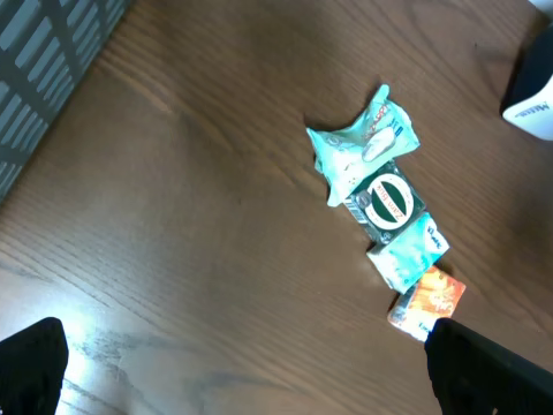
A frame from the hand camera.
L/R offset to the round label located at (391,209) from the tips?
A. left by 14.8 cm B. right by 14.8 cm
B.

what's the forward distance to the round label located at (391,209) from the fingertips along the tool axis
A. 26.7 cm B. 102.1 cm C. 52.2 cm
A.

With respect to the gripper, is the orange packet located at (429,301) located on the left or on the right?
A. right B. left
A.

If I'm looking through this camera, how far away is the orange packet located at (429,301)?
A. 19.4 cm B. 38.2 cm
B.

